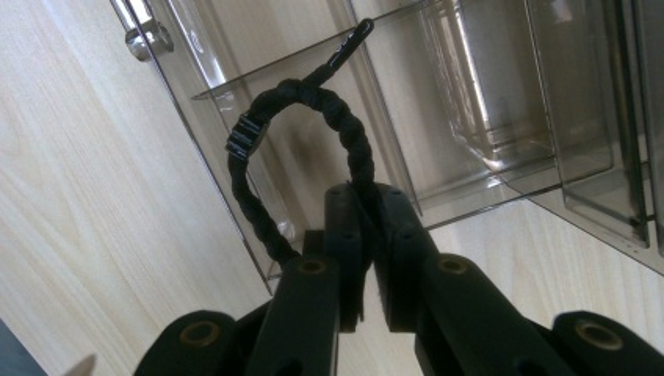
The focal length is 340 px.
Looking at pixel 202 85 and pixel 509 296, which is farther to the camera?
pixel 509 296

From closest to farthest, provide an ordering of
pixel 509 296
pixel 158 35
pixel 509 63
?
pixel 158 35, pixel 509 63, pixel 509 296

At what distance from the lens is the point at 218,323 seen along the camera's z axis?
0.059 meters

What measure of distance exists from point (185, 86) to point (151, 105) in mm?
17

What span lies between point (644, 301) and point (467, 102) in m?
0.138

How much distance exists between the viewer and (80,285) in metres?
0.163

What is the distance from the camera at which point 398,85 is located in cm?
14.0

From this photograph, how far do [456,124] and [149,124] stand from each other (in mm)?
130

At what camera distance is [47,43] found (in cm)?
13.6

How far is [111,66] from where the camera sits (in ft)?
0.452

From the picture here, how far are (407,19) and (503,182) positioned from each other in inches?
3.18

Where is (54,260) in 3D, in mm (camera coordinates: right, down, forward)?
(-131, 35, 160)

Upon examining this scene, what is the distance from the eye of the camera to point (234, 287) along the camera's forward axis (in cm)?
16.5

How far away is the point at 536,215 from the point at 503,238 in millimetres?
18

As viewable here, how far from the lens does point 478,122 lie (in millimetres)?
144

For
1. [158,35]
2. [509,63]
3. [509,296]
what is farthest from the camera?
[509,296]

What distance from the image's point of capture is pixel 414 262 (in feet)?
0.244

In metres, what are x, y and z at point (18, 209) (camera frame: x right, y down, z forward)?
(-0.142, 0.010, 0.153)

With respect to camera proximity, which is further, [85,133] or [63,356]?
[63,356]

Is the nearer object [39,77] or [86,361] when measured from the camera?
[39,77]

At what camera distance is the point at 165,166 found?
0.487 ft

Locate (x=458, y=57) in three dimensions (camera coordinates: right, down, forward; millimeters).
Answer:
(51, -53, 137)
